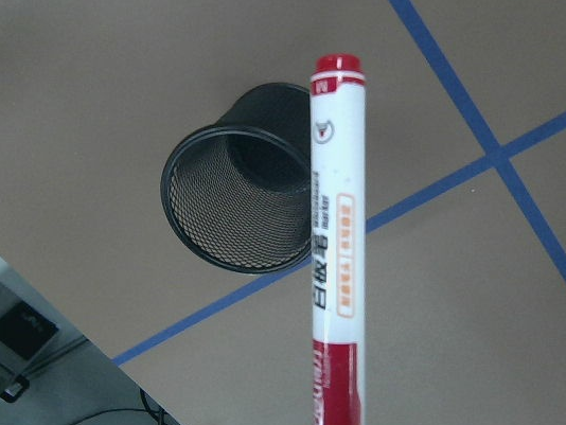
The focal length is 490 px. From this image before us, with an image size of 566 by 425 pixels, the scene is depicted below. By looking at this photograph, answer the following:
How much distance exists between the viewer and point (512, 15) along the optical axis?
11.09 inches

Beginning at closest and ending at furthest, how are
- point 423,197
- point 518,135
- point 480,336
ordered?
1. point 518,135
2. point 423,197
3. point 480,336

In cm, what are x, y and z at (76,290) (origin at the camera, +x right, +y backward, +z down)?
(-18.9, -46.0, 7.2)

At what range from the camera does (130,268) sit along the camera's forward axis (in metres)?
0.431

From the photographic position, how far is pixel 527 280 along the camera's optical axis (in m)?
0.357

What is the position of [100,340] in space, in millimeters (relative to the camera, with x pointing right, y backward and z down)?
(-178, -486, 125)

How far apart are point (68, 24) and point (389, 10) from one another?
0.704ft

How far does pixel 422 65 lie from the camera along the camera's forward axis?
306 millimetres

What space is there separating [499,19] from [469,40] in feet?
0.066

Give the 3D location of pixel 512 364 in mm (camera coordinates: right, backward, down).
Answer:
(188, -395, 124)

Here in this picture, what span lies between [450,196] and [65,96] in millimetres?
287

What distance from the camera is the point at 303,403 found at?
456mm

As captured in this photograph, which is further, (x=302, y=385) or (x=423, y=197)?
(x=302, y=385)

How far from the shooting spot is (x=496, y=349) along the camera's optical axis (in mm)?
392

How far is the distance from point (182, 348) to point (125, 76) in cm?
24.8

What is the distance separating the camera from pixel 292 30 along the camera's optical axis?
31.2 cm

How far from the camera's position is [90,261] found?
1.438 feet

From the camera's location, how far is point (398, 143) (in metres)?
0.332

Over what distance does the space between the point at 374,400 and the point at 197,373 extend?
0.167m

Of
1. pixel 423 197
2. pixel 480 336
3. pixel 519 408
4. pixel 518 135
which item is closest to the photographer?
pixel 518 135

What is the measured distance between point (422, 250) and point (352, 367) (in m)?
0.257

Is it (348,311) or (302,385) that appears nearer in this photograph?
(348,311)

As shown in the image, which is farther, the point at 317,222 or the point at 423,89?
the point at 423,89
